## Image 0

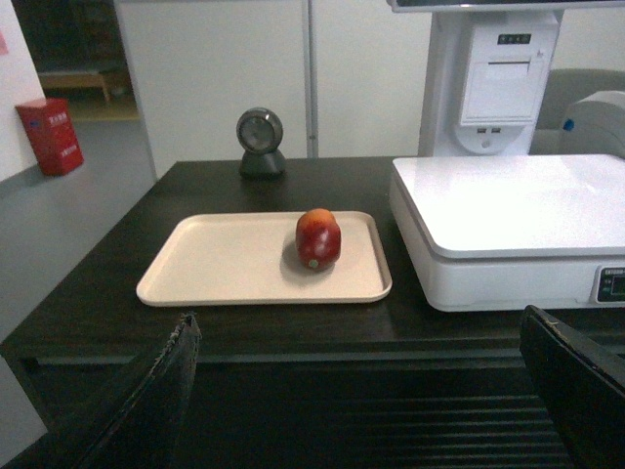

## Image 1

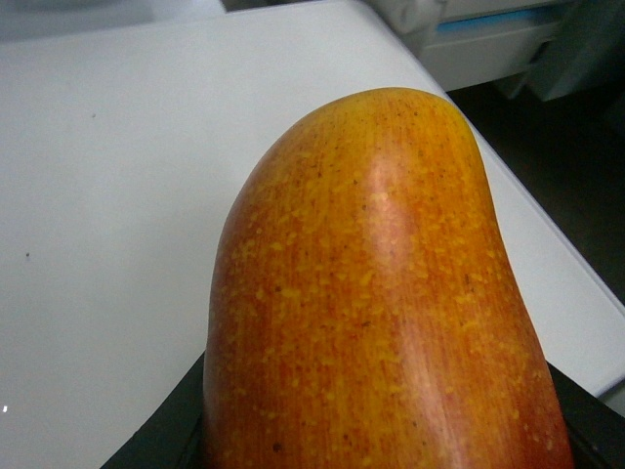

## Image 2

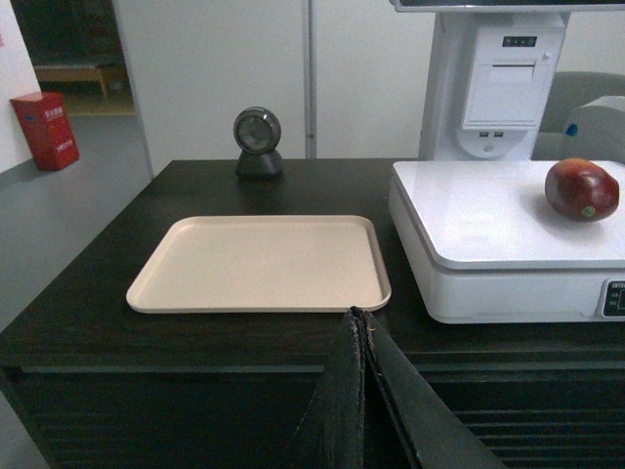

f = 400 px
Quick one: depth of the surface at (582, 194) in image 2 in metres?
About 0.398 m.
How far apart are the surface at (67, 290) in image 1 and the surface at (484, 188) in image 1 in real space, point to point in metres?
About 0.150 m.
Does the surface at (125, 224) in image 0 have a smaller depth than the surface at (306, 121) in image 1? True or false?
False.
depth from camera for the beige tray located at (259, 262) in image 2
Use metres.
About 0.528 m.
